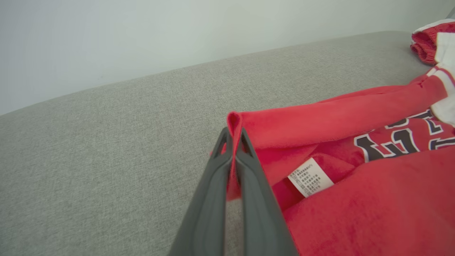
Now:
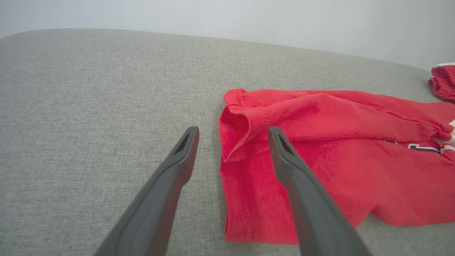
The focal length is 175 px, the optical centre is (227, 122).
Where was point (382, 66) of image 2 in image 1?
[363, 45]
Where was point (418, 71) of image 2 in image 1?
[397, 36]
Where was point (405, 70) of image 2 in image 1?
[385, 42]
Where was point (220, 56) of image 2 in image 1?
[198, 97]
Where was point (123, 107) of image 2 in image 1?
[109, 223]
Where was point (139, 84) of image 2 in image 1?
[117, 178]
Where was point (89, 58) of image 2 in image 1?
[48, 158]
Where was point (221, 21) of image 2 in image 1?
[183, 42]
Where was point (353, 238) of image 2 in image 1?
on the gripper
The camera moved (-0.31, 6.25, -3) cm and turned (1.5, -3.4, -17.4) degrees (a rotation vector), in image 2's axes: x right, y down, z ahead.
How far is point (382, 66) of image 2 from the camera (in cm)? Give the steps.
Same point in image 1: (363, 45)
Lens distortion: too large to triangulate
Estimated depth ≈ 35.4 cm
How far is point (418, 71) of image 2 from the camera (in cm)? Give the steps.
Same point in image 1: (397, 36)
Lens distortion: too large to triangulate
Estimated depth ≈ 38.5 cm
